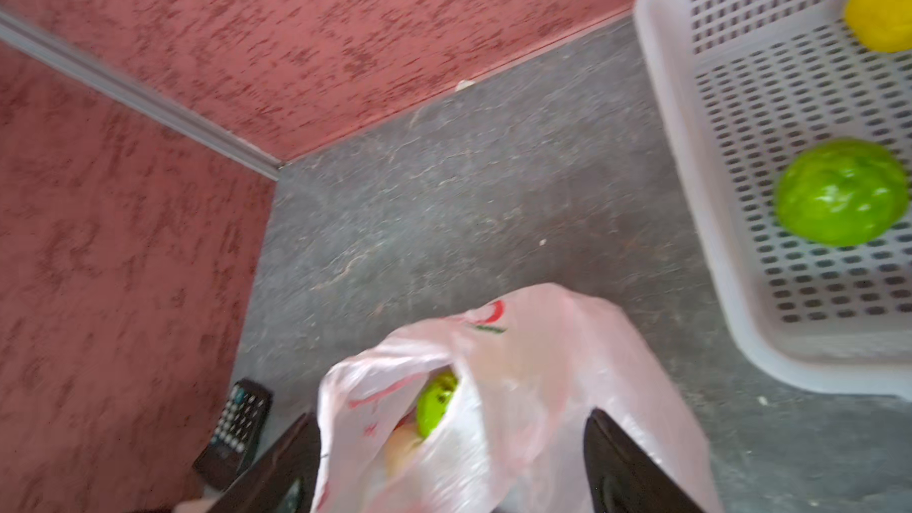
How far to the left or right of where the gripper is pointing is the green fruit at (x=841, y=191)? In millimeters, please. Answer in a sentence.
Measured left/right from the fingertips, the green fruit at (x=841, y=191) sits 274 millimeters right.
how far left-right is the basket at (x=664, y=102) relative to the hand
In millimeters, please. Answer in a sentence.
For the fingers to line up with the basket at (x=664, y=102), the hand should shift 185 millimeters right.
How far do you have to raise or lower the gripper, in its own frame, to point straight at the green fruit at (x=841, y=191)? In millimeters, please. Answer in a sentence.
To line the gripper up with the green fruit at (x=841, y=191) in its own frame, it must move 10 millimeters up.
